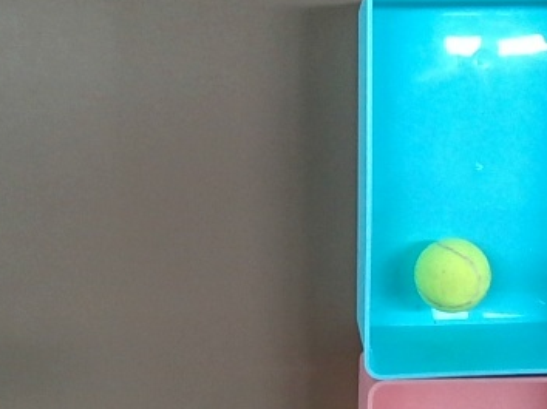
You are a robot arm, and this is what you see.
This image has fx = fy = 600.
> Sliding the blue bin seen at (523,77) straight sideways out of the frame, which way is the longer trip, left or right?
left
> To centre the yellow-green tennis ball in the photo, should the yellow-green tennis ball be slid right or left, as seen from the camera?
left
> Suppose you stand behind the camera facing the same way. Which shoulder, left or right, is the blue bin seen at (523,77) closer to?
right
